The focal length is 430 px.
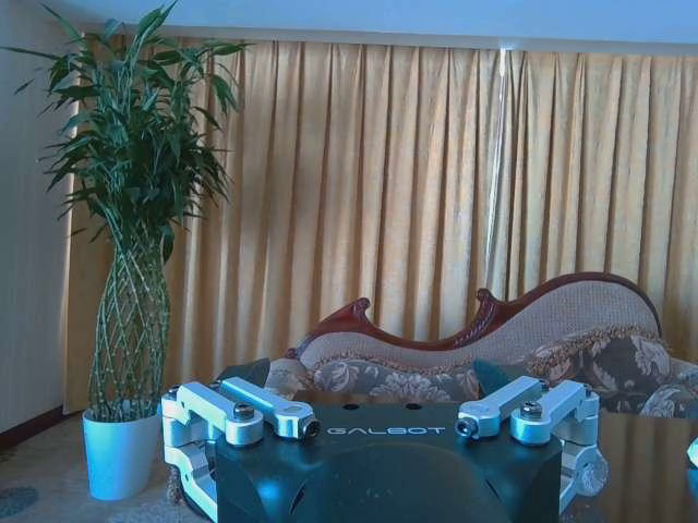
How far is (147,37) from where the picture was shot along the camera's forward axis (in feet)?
5.777

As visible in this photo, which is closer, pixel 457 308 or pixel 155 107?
pixel 155 107

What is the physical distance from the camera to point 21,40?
216.1 centimetres

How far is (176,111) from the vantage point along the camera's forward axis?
196.7 centimetres

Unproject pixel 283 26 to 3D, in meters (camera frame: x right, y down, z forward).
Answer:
(-0.361, -1.283, 2.270)

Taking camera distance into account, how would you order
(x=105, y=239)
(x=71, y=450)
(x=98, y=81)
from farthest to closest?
(x=105, y=239), (x=71, y=450), (x=98, y=81)

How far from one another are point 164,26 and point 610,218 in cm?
277.2

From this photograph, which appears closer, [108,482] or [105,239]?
[108,482]

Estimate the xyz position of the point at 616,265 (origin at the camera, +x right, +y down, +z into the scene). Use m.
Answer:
(1.566, -0.012, 2.512)

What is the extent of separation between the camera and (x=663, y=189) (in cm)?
249.1

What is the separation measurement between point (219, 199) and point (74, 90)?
94.6 cm

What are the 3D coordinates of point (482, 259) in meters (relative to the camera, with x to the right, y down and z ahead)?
(0.770, -0.044, 2.508)

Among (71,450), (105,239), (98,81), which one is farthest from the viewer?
(105,239)

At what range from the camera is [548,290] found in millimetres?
1991

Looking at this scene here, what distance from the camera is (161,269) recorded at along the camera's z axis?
6.497 feet

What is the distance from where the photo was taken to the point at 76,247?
2.564 metres

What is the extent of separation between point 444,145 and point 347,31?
83.9cm

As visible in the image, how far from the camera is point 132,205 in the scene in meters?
1.846

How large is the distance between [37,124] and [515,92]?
105.61 inches

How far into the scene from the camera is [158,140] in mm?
1818

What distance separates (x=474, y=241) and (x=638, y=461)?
1.978 m

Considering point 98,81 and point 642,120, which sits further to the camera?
point 642,120

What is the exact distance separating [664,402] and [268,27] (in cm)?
247.1
